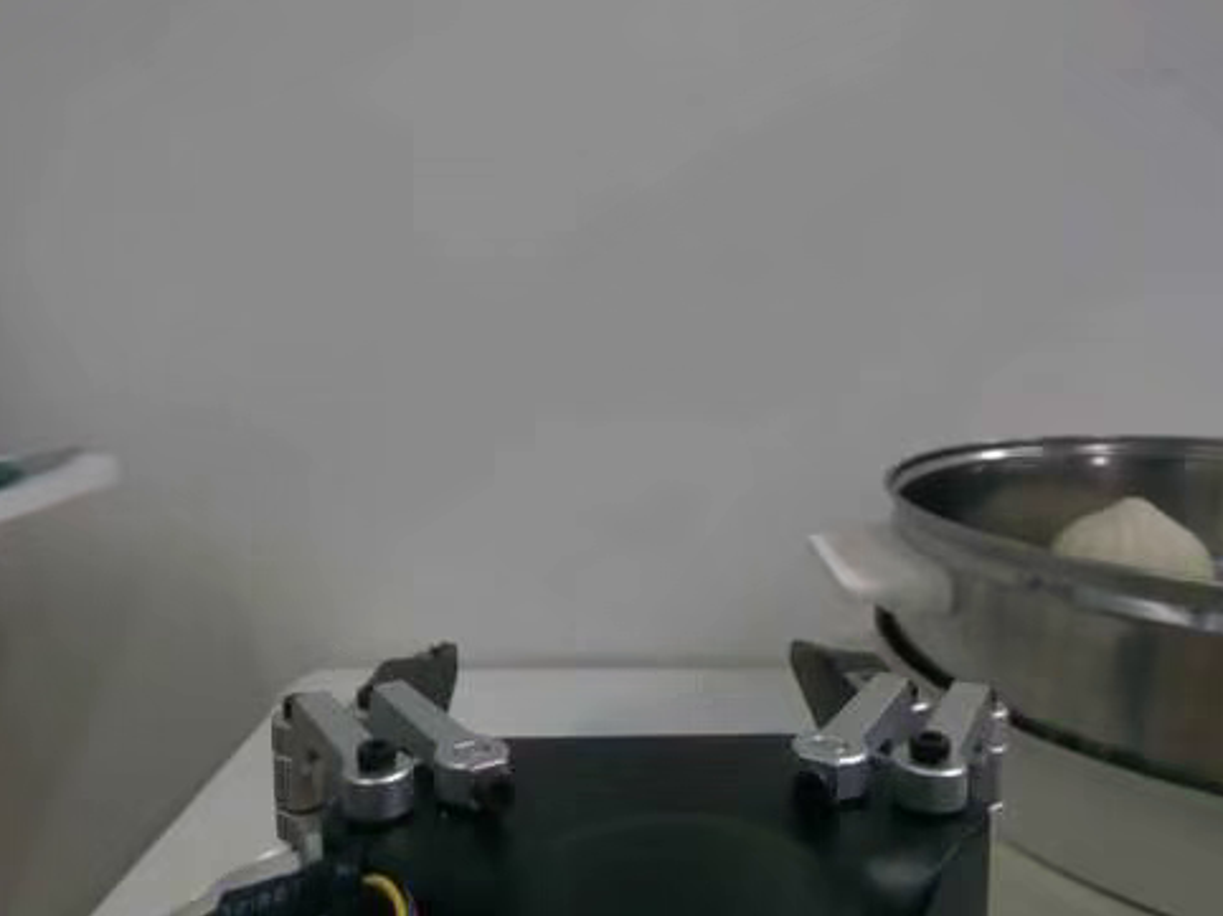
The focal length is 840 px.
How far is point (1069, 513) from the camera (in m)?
0.491
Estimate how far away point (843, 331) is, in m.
0.666
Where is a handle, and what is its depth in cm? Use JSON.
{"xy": [889, 579], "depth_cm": 35.7}
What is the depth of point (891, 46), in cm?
62.4
